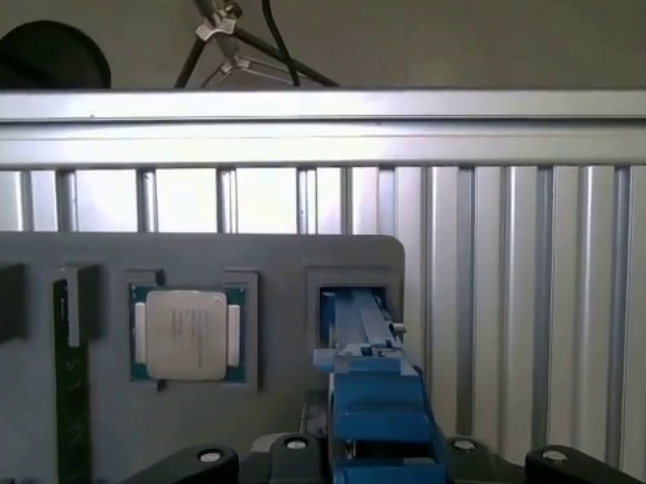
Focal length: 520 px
Q: The small square silver chip at (x=187, y=335) and the point at (x=516, y=290): distance?
A: About 168mm.
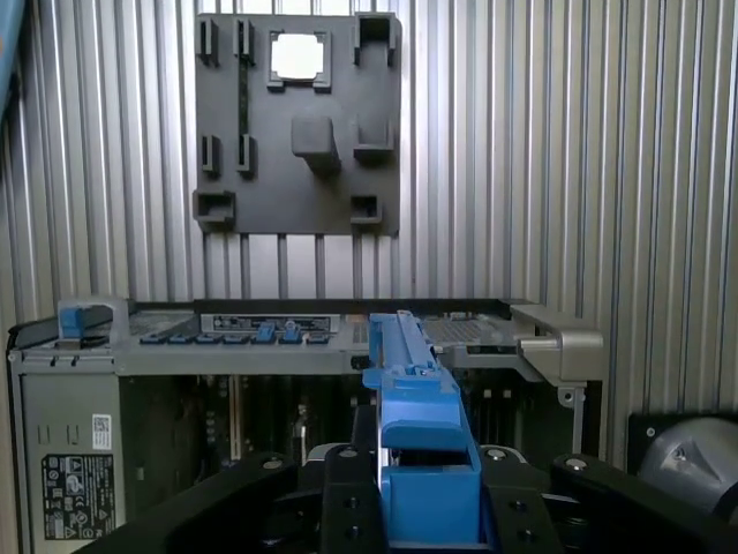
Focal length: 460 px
Q: The disk at (x=414, y=381) and the point at (x=198, y=486): distance?
A: About 59mm.
